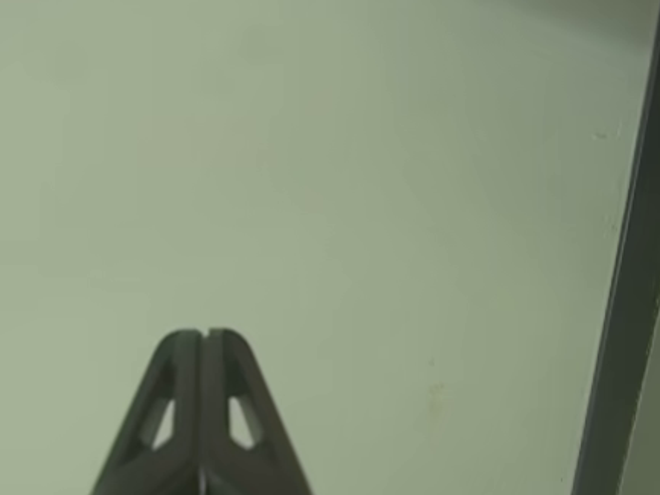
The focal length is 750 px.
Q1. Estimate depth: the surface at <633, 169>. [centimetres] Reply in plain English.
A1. Looking through the camera, the surface at <633, 169> is about 66.2 cm away.

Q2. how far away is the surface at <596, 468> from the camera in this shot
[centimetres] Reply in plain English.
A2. Looking through the camera, the surface at <596, 468> is about 75.6 cm away.

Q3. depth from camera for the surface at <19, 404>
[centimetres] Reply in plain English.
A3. From where the picture was taken, the surface at <19, 404> is about 59.5 cm away.

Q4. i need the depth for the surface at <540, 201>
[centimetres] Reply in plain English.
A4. The surface at <540, 201> has a depth from the camera of 65.3 cm.

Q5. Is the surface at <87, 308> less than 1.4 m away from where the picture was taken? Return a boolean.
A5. true

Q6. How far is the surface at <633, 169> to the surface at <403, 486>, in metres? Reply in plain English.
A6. The direct distance between the surface at <633, 169> and the surface at <403, 486> works out to 0.349 m.

